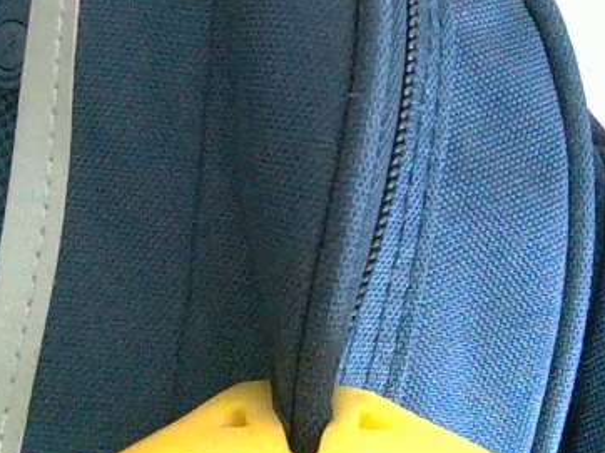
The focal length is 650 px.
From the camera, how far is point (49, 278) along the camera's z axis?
0.111 meters

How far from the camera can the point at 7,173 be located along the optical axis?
11.3cm

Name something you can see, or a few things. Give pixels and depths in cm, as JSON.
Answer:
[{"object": "large navy-blue fabric backpack", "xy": [503, 116], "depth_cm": 10.8}]

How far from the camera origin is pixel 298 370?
0.271ft

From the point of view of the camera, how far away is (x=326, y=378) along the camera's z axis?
0.268ft

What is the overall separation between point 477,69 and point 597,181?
3.4 cm

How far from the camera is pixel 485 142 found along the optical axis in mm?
106

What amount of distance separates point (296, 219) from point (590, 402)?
0.069 meters

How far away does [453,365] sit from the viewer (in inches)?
4.03

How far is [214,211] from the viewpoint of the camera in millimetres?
109

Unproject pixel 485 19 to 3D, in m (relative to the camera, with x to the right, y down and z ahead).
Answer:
(0.030, -0.035, 0.107)

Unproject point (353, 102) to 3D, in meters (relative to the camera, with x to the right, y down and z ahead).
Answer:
(0.007, -0.016, 0.086)

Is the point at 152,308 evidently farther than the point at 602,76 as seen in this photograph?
No

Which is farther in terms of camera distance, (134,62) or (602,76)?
(602,76)

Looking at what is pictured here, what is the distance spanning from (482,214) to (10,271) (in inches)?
3.11

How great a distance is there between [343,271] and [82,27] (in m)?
0.069

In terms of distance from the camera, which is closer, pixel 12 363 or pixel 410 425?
pixel 410 425

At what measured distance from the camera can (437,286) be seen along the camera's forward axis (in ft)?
0.321
